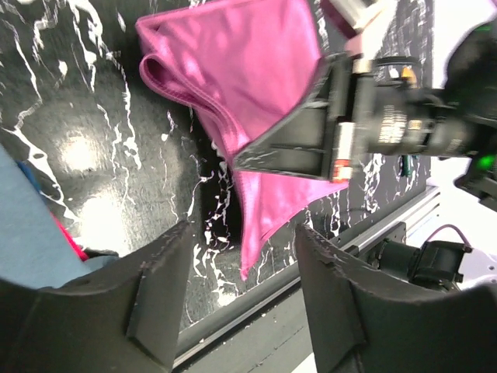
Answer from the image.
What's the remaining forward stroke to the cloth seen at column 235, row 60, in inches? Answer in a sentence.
In the pointing direction, the distance still to close between the jaws and the cloth seen at column 235, row 60 is 8.5 in.

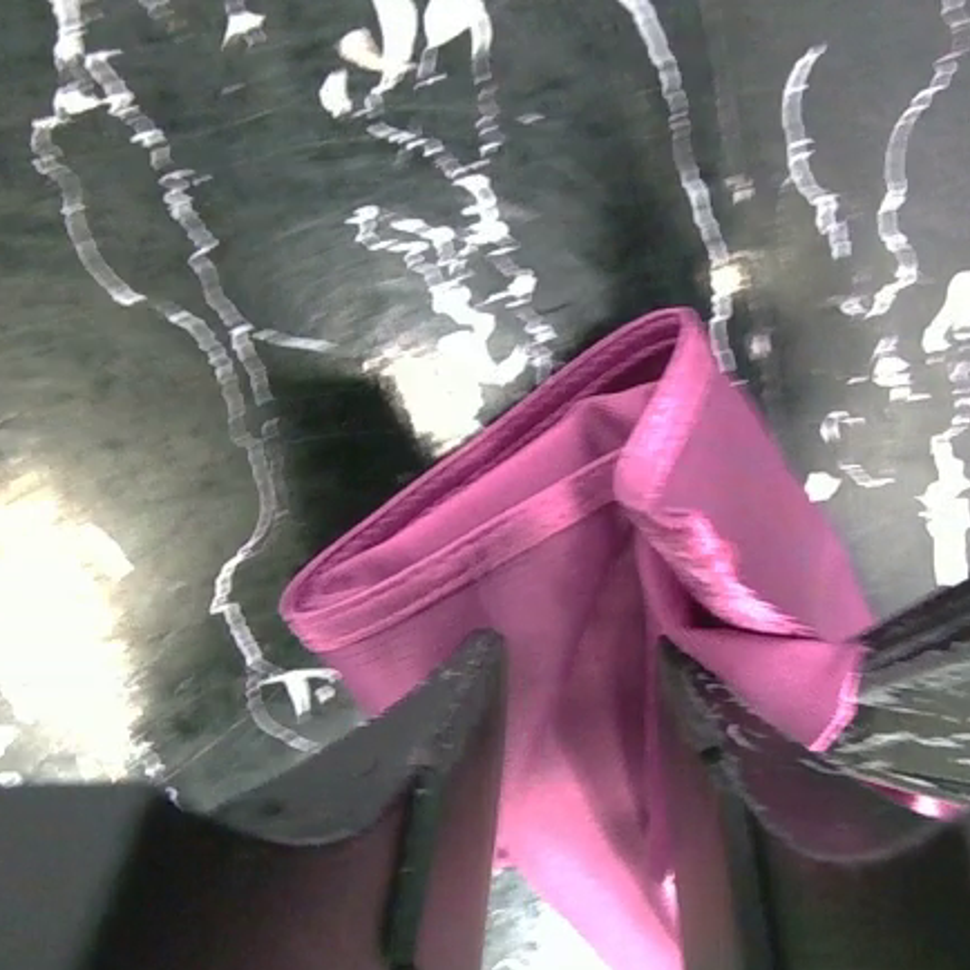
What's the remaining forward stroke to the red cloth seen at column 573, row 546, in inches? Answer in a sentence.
In the pointing direction, the distance still to close between the jaws and the red cloth seen at column 573, row 546 is 0.5 in.

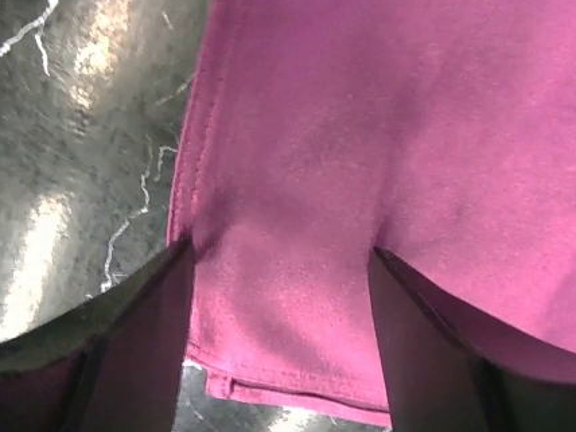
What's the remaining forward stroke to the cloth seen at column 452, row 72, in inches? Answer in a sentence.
In the pointing direction, the distance still to close between the jaws and the cloth seen at column 452, row 72 is 0.7 in.

